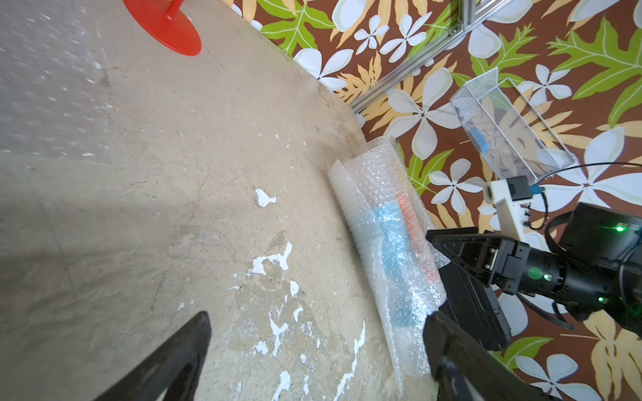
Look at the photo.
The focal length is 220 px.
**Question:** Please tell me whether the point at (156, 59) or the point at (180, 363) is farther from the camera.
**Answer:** point at (156, 59)

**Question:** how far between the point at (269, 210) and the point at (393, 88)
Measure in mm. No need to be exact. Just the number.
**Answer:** 722

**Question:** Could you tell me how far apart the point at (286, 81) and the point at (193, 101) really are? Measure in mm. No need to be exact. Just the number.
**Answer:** 243

